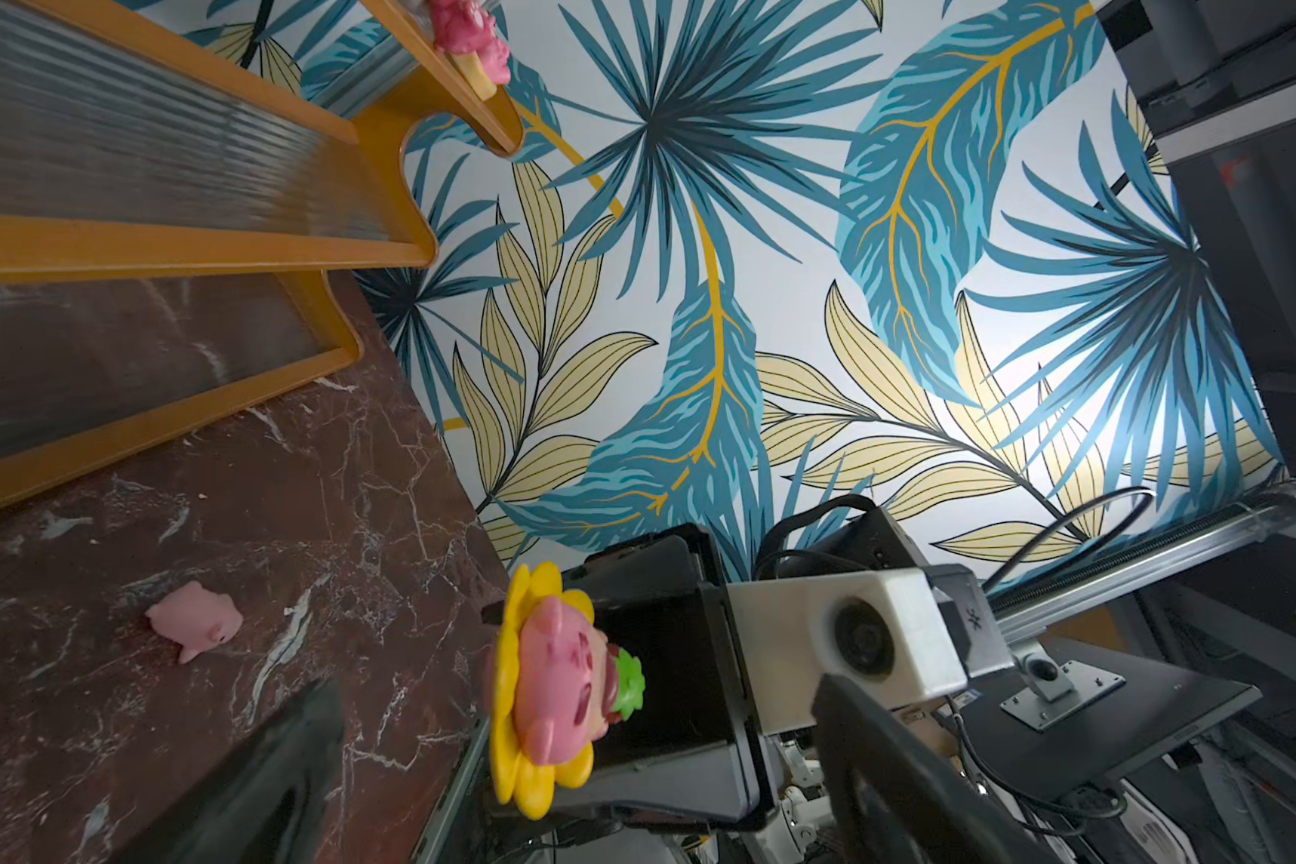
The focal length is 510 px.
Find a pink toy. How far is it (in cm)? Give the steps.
Pixel: (197, 618)
Opposite edges: (178, 588), (212, 648)
Apparent size = √((212 - 178)² + (648 - 588)²) = 69 px
Physical size ≈ 3.9 cm
Depth = focal length · physical size / apparent size = 510 · 3.9 / 69 = 28.8 cm
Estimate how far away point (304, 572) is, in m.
0.420
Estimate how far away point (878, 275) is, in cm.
65.5
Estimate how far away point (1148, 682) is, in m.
0.583
